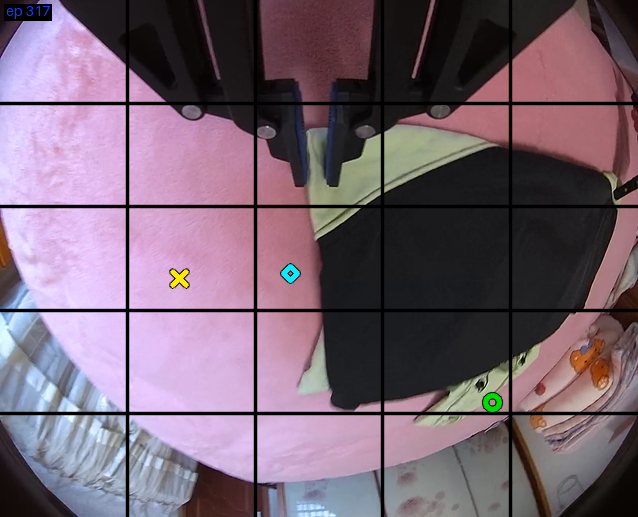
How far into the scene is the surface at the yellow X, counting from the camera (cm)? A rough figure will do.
Roughly 15 cm.
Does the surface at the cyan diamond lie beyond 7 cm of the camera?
Yes.
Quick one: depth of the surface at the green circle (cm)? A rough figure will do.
Roughly 52 cm.
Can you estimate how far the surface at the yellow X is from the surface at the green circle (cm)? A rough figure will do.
Roughly 92 cm.
